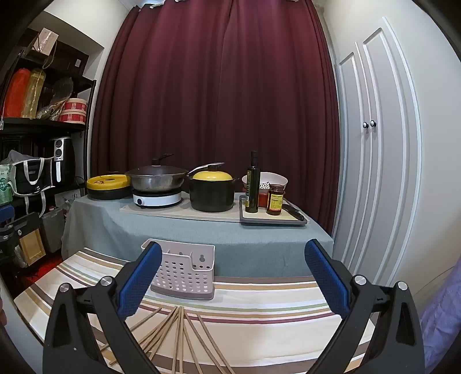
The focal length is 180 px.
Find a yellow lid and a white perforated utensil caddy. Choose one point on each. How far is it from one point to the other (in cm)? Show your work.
Yellow lid: at (202, 175), depth ~ 77.4 cm
White perforated utensil caddy: at (184, 273), depth ~ 39.2 cm
Difference across the image ~ 27.7 cm
Depth difference = 77.4 - 39.2 = 38.2 cm
Straight-line distance = sqrt(difference across the image**2 + depth difference**2) = sqrt(27.7**2 + 38.2**2) = 47.2 cm
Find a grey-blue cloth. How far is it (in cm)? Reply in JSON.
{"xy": [247, 251], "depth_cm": 62.1}
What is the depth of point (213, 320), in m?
0.340
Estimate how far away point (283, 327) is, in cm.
31.5
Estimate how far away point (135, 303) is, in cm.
6.4
